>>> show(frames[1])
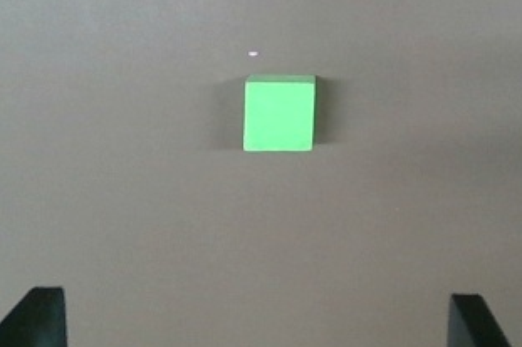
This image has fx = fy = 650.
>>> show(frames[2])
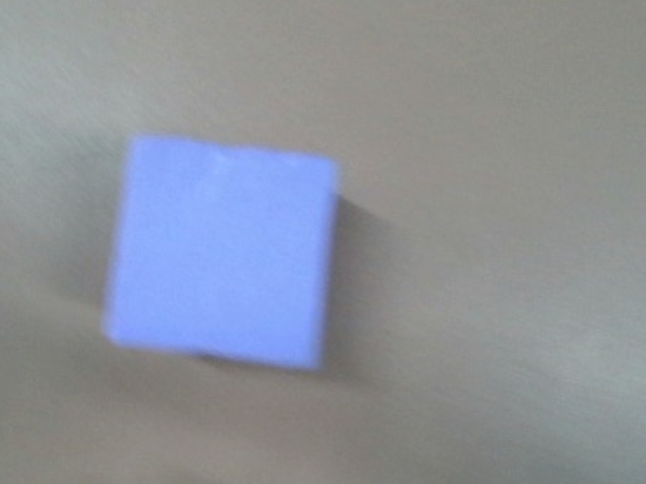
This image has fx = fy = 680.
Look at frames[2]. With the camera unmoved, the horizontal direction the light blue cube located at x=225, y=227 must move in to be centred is right.
